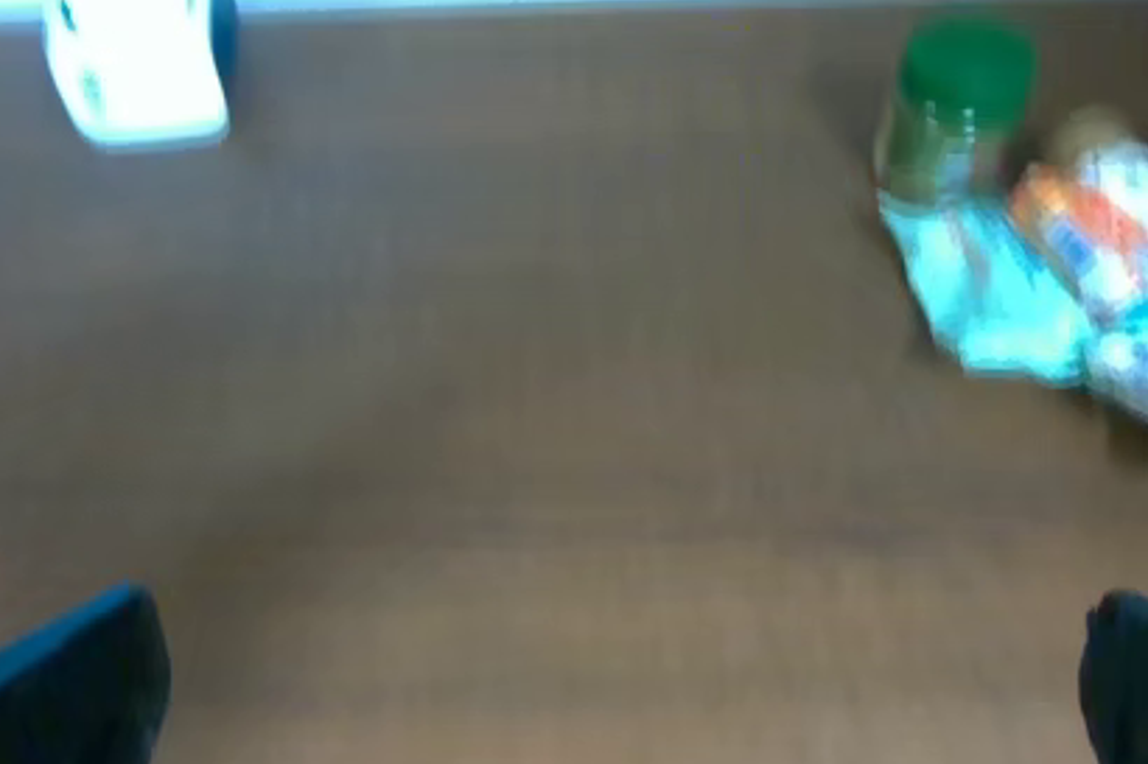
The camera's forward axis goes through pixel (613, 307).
Prompt: If the camera's axes are x right, y down, z forward, what are the coordinates of the green-lidded jar relative to the camera, in centimetres?
Response: 16.9, -9.6, 45.2

Prompt: Tell me the coordinates of the white barcode scanner in the camera's frame of reference, where the axes are x right, y down, z forward, in centimetres.
Response: -27.6, -17.5, 52.5

